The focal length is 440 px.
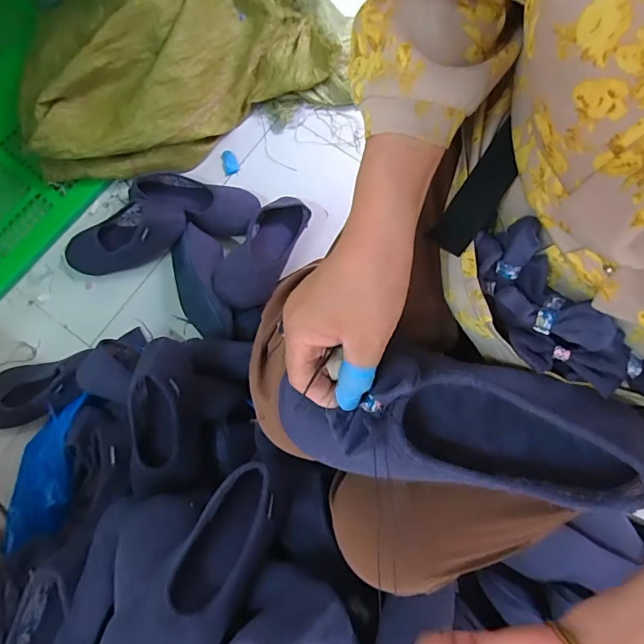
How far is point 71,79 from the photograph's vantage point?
2.486 ft

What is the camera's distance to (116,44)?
754 mm

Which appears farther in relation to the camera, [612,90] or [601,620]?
[601,620]

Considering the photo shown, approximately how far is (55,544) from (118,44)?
2.668 feet

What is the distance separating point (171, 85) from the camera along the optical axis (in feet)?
2.521

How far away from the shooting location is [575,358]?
30.0cm

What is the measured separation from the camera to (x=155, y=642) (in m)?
0.440

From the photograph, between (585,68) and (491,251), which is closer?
(585,68)

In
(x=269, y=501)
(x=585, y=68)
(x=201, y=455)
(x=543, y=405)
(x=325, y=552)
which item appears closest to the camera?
(x=585, y=68)

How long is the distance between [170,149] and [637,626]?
0.906m

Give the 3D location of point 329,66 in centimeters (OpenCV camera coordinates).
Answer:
(1.6, -52.4, 84.5)

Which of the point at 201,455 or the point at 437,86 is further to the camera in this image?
the point at 201,455

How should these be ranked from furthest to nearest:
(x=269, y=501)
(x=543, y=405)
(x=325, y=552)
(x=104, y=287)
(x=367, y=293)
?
1. (x=104, y=287)
2. (x=325, y=552)
3. (x=269, y=501)
4. (x=543, y=405)
5. (x=367, y=293)

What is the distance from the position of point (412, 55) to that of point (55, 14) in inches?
36.68

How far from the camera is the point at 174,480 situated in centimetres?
63.6

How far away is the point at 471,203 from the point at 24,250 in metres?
0.909

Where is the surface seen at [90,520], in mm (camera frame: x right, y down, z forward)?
(-318, 270, 638)

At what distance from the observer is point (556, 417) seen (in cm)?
27.9

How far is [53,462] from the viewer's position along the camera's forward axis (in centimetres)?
76.9

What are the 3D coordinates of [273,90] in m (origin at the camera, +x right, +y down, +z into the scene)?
(-0.103, -0.497, 0.890)

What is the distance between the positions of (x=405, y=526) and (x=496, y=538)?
0.070 meters

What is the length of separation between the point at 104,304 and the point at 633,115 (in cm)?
87.4

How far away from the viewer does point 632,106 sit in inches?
7.05
